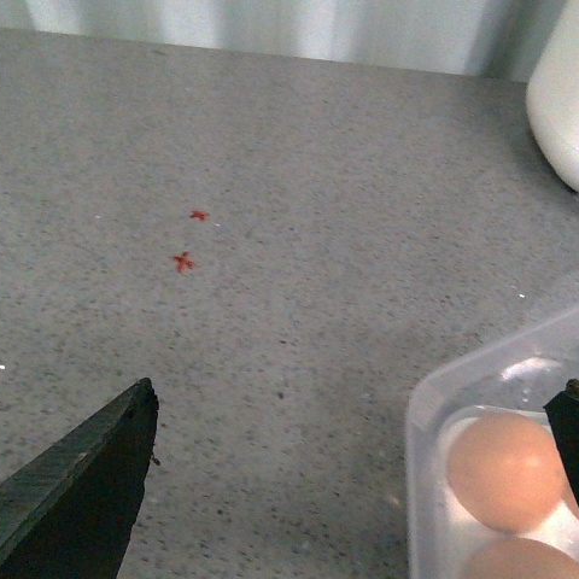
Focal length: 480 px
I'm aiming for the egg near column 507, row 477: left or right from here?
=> right
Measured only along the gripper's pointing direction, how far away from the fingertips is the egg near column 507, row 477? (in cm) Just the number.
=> 3.1
